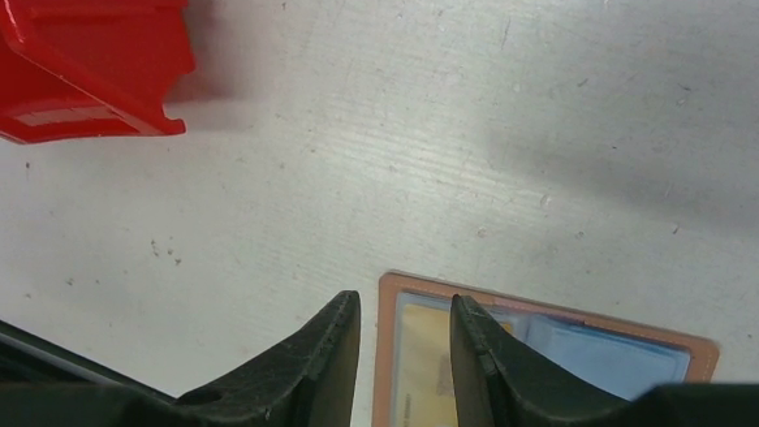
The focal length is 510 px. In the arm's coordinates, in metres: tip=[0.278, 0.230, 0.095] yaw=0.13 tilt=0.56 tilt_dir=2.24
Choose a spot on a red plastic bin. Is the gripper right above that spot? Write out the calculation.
Red plastic bin: pixel (94, 35)
Where the gripper would land: (471, 202)
Offset right in the picture ≈ -0.129 m
Offset up in the picture ≈ 0.072 m
Picture right, in the arm's axes = (cos(yaw), sin(yaw)) = (cos(0.13), sin(0.13)) = (0.992, 0.130)
Picture up, in the arm's axes = (-sin(yaw), cos(yaw)) = (-0.130, 0.992)
Move = offset right · picture right + offset up · picture up = -0.129 · (0.992, 0.130) + 0.072 · (-0.130, 0.992) = (-0.137, 0.055) m
New position = tip + move = (0.278, 0.230) + (-0.137, 0.055) = (0.141, 0.285) m
Length of the move = √((-0.137)² + 0.055²) = 0.148 m
Lined up (within 0.02 m)? 0.148 ≥ 0.02, so no
